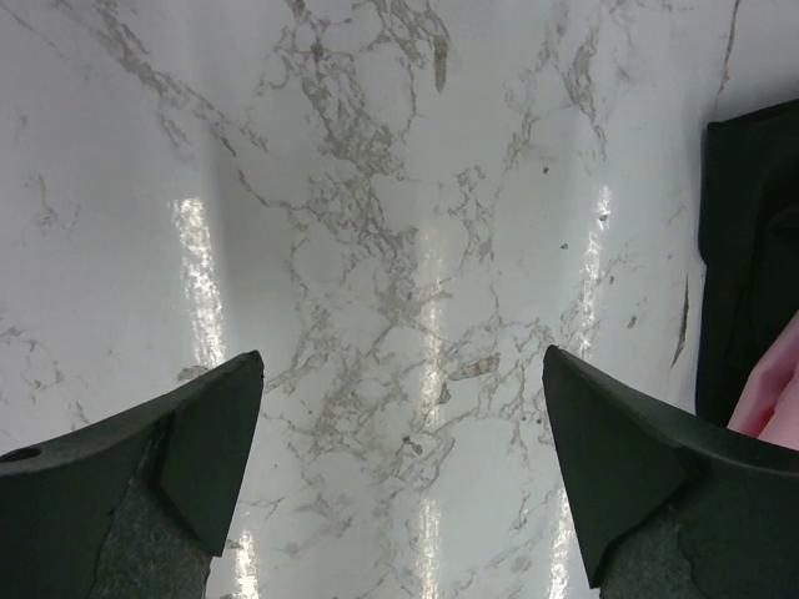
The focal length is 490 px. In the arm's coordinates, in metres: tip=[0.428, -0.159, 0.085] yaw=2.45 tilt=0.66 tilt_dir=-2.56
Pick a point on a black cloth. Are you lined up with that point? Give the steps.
Black cloth: pixel (750, 169)
Where the gripper would land if lowered straight down: (367, 304)
Offset right in the image ≈ 0.168 m
Offset up in the image ≈ 0.057 m
Image right, in the arm's axes = (cos(yaw), sin(yaw)) = (cos(2.45), sin(2.45)) = (-0.770, 0.638)
Image up, in the arm's axes = (-sin(yaw), cos(yaw)) = (-0.638, -0.770)
Move = offset right · image right + offset up · image up = 0.168 · (-0.770, 0.638) + 0.057 · (-0.638, -0.770) = (-0.166, 0.063) m
New position = tip + move = (0.428, -0.159) + (-0.166, 0.063) = (0.262, -0.096) m
Distance to move = √((-0.166)² + 0.063²) = 0.178 m
Lined up (within 0.02 m)? 0.178 ≥ 0.02, so no
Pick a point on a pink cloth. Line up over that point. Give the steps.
Pink cloth: pixel (767, 411)
Where the gripper would land if lowered straight down: (367, 304)
Offset right in the image ≈ 0.201 m
Offset up in the image ≈ -0.062 m
Image right, in the arm's axes = (cos(yaw), sin(yaw)) = (cos(2.45), sin(2.45)) = (-0.770, 0.638)
Image up, in the arm's axes = (-sin(yaw), cos(yaw)) = (-0.638, -0.770)
Move = offset right · image right + offset up · image up = 0.201 · (-0.770, 0.638) + (-0.062) · (-0.638, -0.770) = (-0.115, 0.176) m
New position = tip + move = (0.428, -0.159) + (-0.115, 0.176) = (0.313, 0.017) m
Distance to move = √((-0.115)² + 0.176²) = 0.210 m
Lined up already (within 0.02 m)? 0.210 ≥ 0.02, so no
